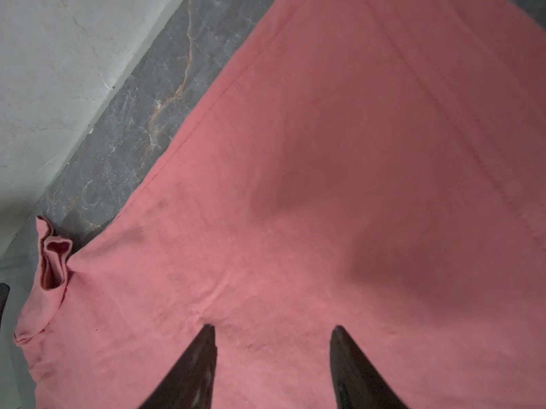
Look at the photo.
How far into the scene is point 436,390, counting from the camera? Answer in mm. Looks like 100 mm.
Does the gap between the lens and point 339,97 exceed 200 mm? no
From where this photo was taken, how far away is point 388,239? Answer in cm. It's about 10.6 cm away.
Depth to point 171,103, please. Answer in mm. About 172 mm from the camera.
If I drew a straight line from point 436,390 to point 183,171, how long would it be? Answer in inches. 7.2 in or so.
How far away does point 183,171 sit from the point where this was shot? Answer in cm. Roughly 16.8 cm.
